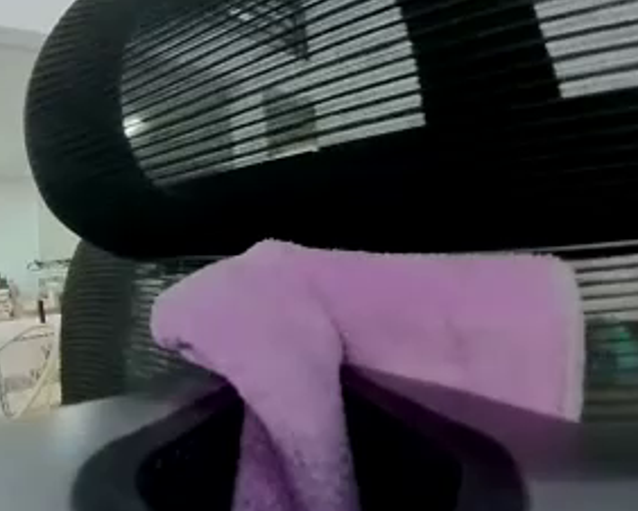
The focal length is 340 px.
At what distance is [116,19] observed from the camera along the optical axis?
4.04 inches

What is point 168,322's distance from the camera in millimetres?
90

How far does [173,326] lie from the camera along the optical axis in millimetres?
90

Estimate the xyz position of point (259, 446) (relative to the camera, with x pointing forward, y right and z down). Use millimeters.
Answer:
(94, -17, 56)

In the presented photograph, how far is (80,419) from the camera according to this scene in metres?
0.068

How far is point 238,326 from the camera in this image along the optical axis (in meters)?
0.091

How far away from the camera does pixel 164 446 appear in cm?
6.8

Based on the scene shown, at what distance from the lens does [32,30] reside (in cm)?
145.3

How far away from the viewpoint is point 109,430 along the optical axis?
0.221 feet

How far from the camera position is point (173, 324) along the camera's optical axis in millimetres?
90
